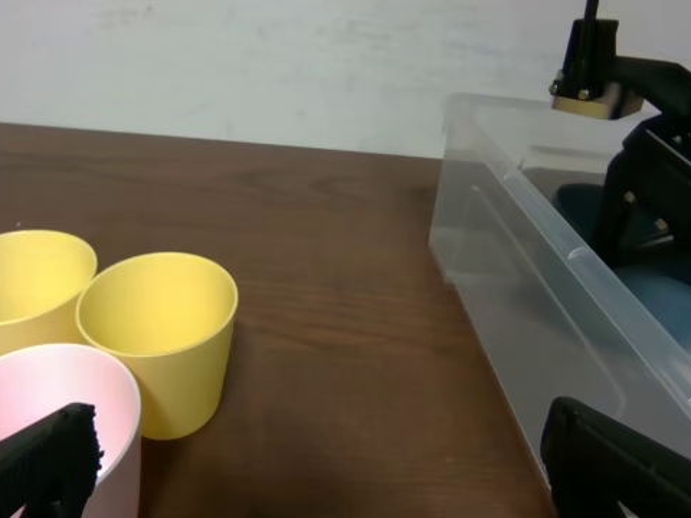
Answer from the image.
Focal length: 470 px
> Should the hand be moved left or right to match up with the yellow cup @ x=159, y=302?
Left
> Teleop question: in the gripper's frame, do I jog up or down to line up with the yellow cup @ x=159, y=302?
Down
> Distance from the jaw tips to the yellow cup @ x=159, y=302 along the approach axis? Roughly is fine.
~16 centimeters
